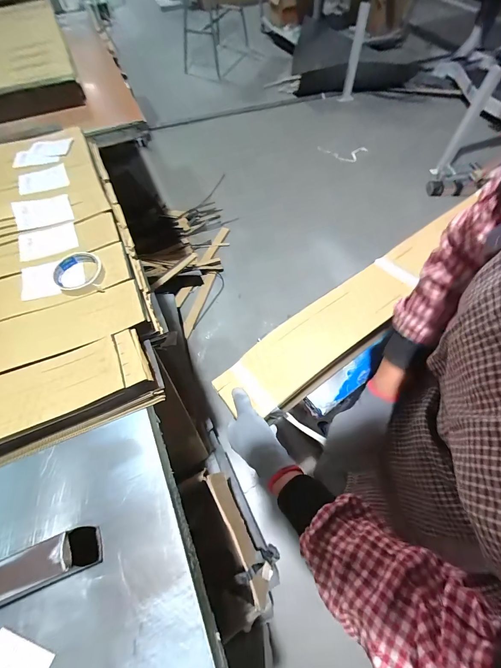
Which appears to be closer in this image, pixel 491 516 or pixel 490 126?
pixel 491 516

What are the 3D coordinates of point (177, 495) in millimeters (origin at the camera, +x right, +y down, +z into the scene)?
(-111, 244, 451)

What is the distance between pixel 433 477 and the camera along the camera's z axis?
34.1 cm

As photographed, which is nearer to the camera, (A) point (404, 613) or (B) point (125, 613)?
(A) point (404, 613)

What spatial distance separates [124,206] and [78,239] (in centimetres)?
106.8

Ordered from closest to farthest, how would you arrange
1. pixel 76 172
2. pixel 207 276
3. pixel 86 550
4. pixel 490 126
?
pixel 86 550
pixel 76 172
pixel 207 276
pixel 490 126

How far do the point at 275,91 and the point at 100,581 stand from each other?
2.730 m

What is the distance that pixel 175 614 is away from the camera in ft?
1.196

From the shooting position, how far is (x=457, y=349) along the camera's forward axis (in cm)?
24.9

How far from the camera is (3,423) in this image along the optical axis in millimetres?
411

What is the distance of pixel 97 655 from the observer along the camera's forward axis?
35.0 centimetres

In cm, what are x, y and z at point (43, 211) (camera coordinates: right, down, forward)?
(-42.8, -25.3, 61.3)

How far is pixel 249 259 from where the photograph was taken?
5.972 feet

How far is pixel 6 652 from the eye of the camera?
0.349 m

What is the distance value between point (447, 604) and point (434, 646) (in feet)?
0.085

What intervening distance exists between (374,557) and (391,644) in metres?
0.051

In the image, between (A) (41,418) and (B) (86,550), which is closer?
(B) (86,550)

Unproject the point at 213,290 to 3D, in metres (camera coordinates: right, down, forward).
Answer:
(-0.196, -0.230, 1.574)

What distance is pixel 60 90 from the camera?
2.942ft

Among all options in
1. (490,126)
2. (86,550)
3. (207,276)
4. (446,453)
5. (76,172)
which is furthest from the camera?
(490,126)

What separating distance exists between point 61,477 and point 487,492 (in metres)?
0.514

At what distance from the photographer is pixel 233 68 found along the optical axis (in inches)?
81.40

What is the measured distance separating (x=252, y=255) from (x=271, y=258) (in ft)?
0.738
